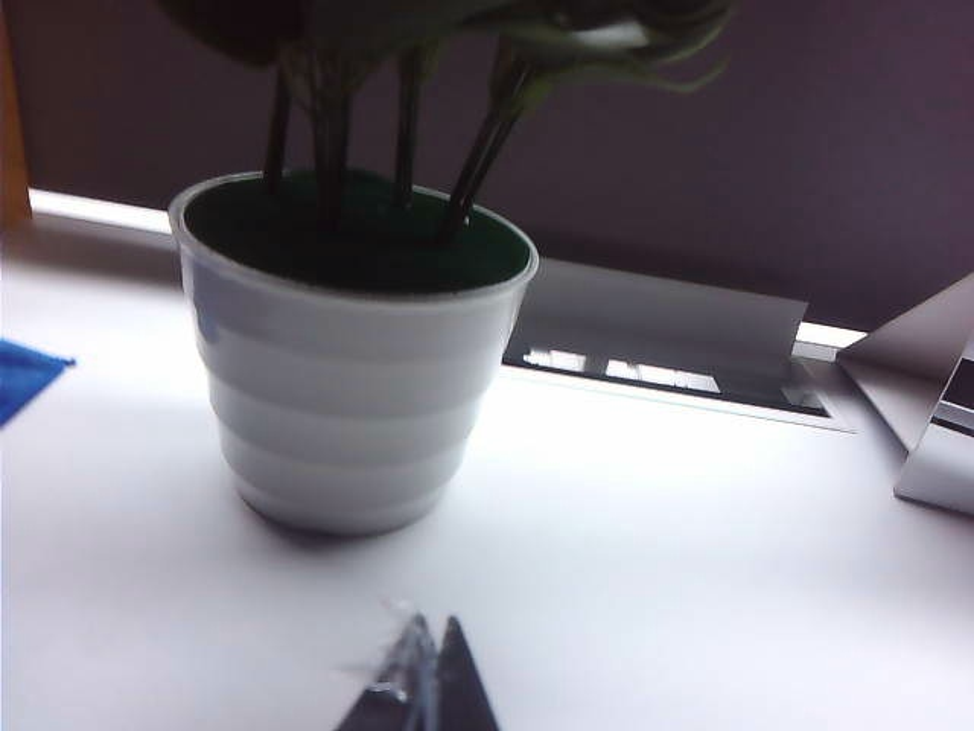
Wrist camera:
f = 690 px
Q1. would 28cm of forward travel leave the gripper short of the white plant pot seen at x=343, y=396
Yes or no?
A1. no

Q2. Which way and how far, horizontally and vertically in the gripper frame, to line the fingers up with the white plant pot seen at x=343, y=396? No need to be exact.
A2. Go 6cm left and 7cm down.

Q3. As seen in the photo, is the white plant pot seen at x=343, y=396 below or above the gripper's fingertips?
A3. In the photo, the white plant pot seen at x=343, y=396 is above the gripper's fingertips.

